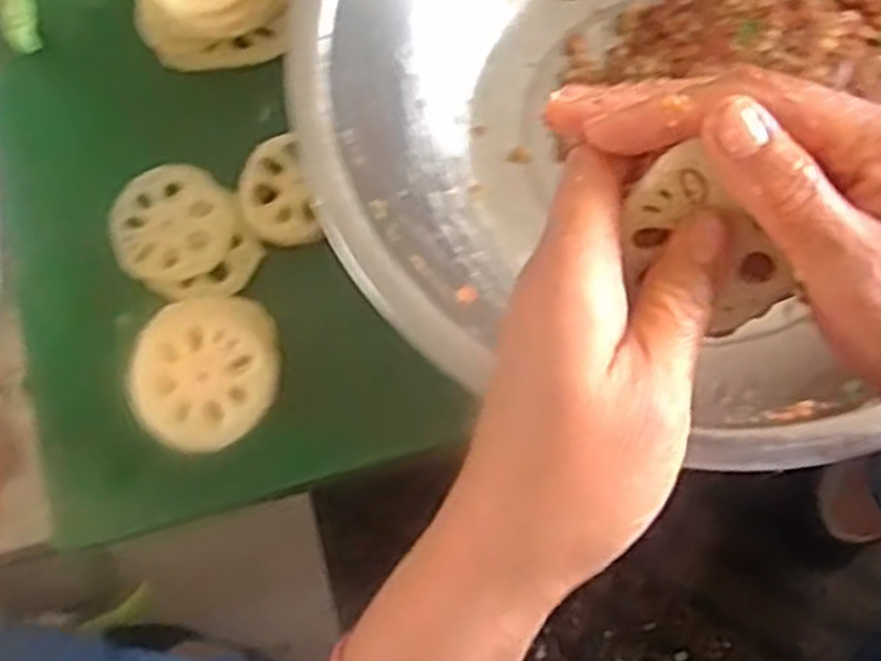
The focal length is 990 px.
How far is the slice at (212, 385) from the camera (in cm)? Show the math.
Endpoints: (203, 293), (203, 456)
True span ~ 7.9 cm
Apparent span = 456 - 293 = 163 px
Depth = focal length * true span / apparent span = 990 * 7.9 / 163 = 48.0 cm
